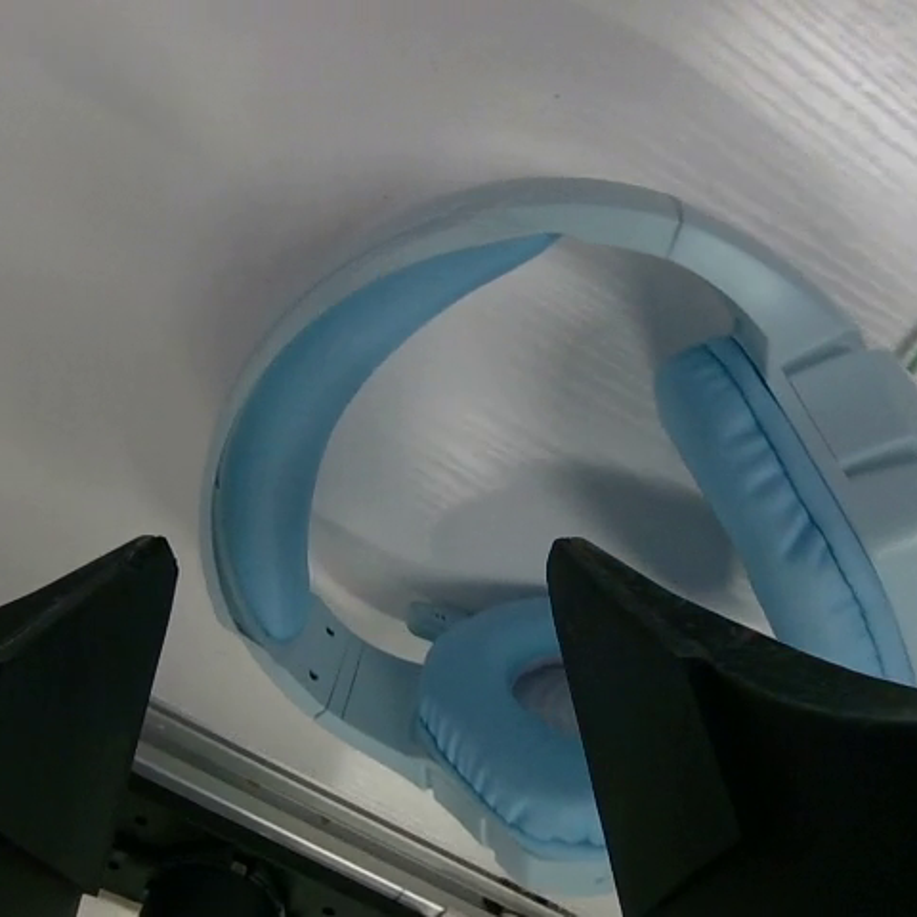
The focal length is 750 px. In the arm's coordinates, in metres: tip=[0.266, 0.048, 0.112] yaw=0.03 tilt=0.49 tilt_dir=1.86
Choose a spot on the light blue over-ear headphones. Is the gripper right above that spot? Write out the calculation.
Light blue over-ear headphones: at (835, 482)
Going straight down, the gripper lands at: (411, 390)
Offset right in the image ≈ 0.094 m
Offset up in the image ≈ 0.012 m (measured parallel to the ground, though from here the point appears below the landing spot)
Image right, in the arm's axes = (cos(yaw), sin(yaw)) = (cos(0.03), sin(0.03)) = (1.000, 0.030)
Image up, in the arm's axes = (-sin(yaw), cos(yaw)) = (-0.030, 1.000)
Move = offset right * image right + offset up * image up = 0.094 * (1.000, 0.030) + 0.012 * (-0.030, 1.000) = (0.094, 0.015) m
Goal = tip + move = (0.266, 0.048) + (0.094, 0.015) = (0.360, 0.063) m
Length of the move = sqrt(0.094^2 + 0.015^2) = 0.095 m
Lined up (within 0.02 m)? 0.095 >= 0.02, so no
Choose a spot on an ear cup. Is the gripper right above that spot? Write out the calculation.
Ear cup: at (814, 581)
Going straight down, the gripper lands at: (411, 390)
Offset right in the image ≈ 0.092 m
Offset up in the image ≈ -0.007 m
Image right, in the arm's axes = (cos(yaw), sin(yaw)) = (cos(0.03), sin(0.03)) = (1.000, 0.030)
Image up, in the arm's axes = (-sin(yaw), cos(yaw)) = (-0.030, 1.000)
Move = offset right * image right + offset up * image up = 0.092 * (1.000, 0.030) + (-0.007) * (-0.030, 1.000) = (0.092, -0.004) m
Goal = tip + move = (0.266, 0.048) + (0.092, -0.004) = (0.358, 0.044) m
Length of the move = sqrt(0.092^2 + (-0.004)^2) = 0.092 m
Lined up (within 0.02 m)? 0.092 >= 0.02, so no
